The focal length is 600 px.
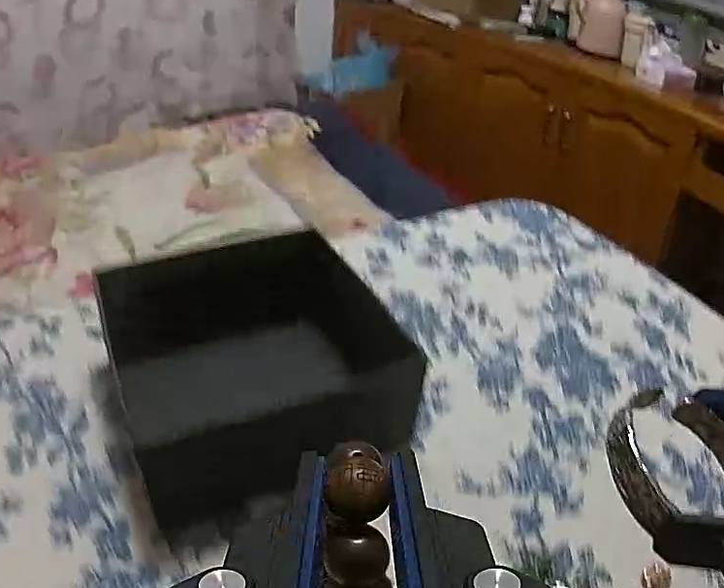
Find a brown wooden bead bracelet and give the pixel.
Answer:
(355, 564)

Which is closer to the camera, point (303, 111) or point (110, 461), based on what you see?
point (110, 461)

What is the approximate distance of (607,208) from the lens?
143.5cm

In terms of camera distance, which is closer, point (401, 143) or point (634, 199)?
point (634, 199)

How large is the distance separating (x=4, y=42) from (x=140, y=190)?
104.0 centimetres

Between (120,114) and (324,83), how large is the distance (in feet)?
2.415

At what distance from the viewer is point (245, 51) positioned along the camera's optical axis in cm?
205.4

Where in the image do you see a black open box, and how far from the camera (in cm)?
(253, 360), 32.8 cm

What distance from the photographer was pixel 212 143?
4.373 feet

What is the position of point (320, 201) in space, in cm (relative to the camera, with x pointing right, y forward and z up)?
(-7.9, 112.9, 17.8)

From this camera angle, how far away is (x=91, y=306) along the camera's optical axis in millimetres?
357

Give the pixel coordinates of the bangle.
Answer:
(675, 452)

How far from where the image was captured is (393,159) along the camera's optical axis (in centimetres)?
131.0

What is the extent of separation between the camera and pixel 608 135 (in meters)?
1.368

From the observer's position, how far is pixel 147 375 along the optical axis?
30.9 centimetres

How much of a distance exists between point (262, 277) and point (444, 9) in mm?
1700

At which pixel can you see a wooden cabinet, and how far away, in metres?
[602, 138], 1.384 metres

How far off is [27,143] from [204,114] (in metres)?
0.669

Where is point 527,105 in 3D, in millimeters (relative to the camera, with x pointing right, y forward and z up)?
(459, 1559, 528)

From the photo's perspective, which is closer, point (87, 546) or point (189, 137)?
point (87, 546)

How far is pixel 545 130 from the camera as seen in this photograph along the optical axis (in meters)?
1.534
